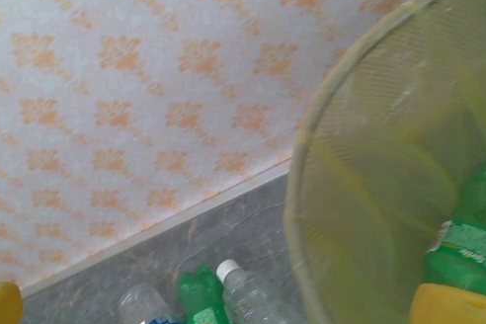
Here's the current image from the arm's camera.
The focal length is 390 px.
(1) If you stood in front of the camera looking at it, would the green bottle at x=478, y=240 be on your right?
Solution: no
(2) If this photo were rotated 180 degrees, would the green bottle at x=478, y=240 end up left of centre?
Solution: yes
